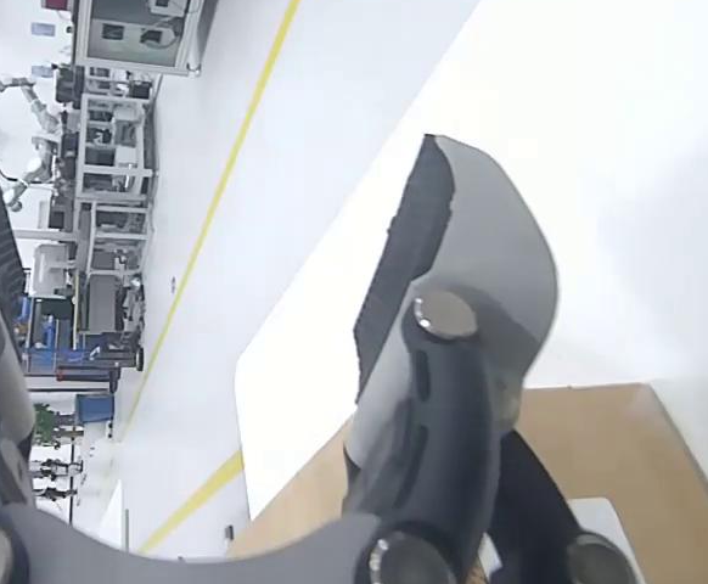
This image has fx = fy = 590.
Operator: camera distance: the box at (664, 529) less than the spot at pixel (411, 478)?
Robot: No
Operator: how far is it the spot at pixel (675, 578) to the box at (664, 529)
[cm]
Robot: 2.0
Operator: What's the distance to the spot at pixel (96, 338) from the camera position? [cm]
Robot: 539.4
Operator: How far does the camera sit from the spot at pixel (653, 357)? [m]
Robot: 0.361
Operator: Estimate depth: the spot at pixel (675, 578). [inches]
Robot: 11.8
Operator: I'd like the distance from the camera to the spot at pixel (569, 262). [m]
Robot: 0.405
